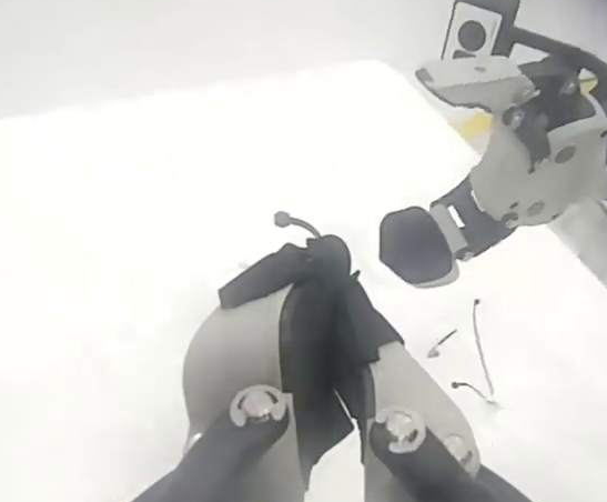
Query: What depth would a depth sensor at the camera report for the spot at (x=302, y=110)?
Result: Approximately 23.0 inches.
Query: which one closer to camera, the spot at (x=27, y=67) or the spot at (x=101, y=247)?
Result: The spot at (x=101, y=247).
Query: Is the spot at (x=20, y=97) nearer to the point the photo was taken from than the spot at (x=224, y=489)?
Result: No.
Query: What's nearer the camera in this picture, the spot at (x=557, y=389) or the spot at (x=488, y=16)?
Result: The spot at (x=488, y=16).
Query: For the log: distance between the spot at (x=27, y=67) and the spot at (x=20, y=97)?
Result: Approximately 4.4 inches.
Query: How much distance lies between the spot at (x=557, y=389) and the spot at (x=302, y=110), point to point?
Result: Approximately 16.3 inches.
